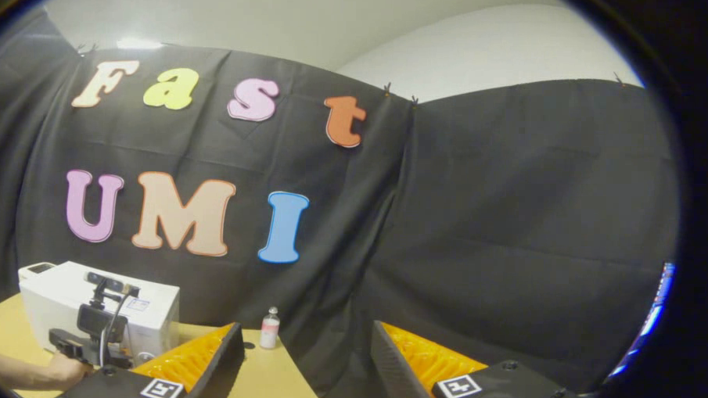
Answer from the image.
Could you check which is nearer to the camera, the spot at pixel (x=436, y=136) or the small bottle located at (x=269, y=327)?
The closer one is the small bottle located at (x=269, y=327).
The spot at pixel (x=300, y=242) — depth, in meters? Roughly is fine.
About 0.98 meters from the camera.
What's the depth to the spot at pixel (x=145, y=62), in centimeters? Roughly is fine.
That's 64 centimeters.
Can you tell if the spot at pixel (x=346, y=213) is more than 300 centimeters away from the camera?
No.
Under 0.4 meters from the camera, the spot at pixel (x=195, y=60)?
No.
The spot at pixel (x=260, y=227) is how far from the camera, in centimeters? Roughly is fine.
89 centimeters or so.
